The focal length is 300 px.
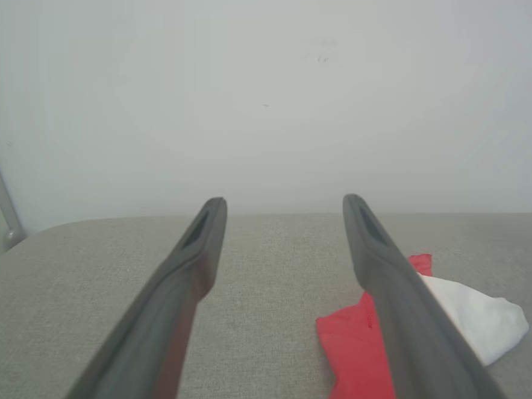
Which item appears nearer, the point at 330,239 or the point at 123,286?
the point at 123,286

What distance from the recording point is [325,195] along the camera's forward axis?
2.183 ft

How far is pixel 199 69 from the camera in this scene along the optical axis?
0.551 m

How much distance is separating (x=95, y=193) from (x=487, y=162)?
2.897ft

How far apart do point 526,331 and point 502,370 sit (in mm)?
65

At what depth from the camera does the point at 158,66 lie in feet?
1.801

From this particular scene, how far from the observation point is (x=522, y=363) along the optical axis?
0.802ft

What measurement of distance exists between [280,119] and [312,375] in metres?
0.459

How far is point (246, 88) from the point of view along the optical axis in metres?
0.565

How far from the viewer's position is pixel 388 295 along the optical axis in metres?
0.068

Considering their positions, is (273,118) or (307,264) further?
(273,118)

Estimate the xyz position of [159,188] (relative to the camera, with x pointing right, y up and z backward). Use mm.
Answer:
(-226, 24, -659)

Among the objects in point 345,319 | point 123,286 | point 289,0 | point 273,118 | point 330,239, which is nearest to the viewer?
point 345,319

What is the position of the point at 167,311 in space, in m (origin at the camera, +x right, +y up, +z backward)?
(-0.021, -0.025, -0.068)

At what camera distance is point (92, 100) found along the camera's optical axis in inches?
22.66

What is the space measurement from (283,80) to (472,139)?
1.447 feet

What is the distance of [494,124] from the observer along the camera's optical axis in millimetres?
591
